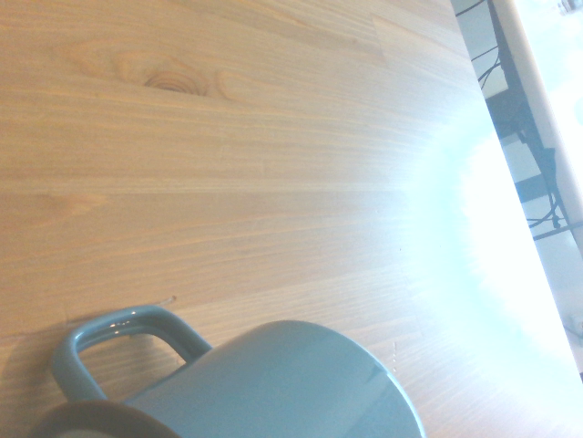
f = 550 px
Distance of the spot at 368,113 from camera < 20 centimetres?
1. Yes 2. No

2.

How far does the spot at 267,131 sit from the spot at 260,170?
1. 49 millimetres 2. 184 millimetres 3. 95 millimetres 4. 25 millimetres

4.

